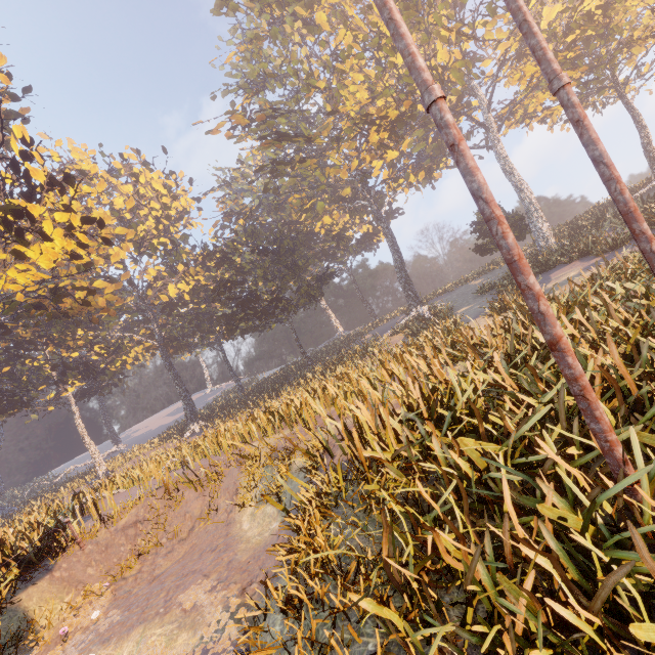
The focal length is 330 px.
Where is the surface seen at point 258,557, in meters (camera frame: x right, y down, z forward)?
(-1.51, 5.02, 7.15)

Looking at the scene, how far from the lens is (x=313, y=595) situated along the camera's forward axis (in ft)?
11.6

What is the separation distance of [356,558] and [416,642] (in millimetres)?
1143

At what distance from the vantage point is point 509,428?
4.08 meters

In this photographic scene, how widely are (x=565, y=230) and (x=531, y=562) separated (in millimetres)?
36364

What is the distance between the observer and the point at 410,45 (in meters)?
3.17

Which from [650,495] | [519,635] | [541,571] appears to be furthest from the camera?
[541,571]

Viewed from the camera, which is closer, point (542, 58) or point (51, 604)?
point (542, 58)

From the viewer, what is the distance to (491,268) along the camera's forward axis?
1412 inches

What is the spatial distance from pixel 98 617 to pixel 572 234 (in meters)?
36.1

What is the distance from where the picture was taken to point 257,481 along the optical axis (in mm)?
9945

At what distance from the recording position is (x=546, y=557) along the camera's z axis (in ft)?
9.09

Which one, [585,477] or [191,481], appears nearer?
[585,477]

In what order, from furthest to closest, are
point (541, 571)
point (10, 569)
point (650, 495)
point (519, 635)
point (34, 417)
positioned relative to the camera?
point (34, 417) > point (10, 569) > point (541, 571) > point (650, 495) > point (519, 635)

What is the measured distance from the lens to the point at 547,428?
443 cm

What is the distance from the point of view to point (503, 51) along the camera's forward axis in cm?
3097

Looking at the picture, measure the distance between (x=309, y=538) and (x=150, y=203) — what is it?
4546cm

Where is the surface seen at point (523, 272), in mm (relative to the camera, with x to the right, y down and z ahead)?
(1780, -497, 2975)

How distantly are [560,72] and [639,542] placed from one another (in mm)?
4878

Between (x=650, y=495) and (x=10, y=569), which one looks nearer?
(x=650, y=495)

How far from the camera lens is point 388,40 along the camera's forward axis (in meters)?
21.7

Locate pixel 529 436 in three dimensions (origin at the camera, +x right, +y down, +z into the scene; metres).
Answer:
(2.53, 1.37, 4.11)

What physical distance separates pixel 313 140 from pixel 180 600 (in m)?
29.5
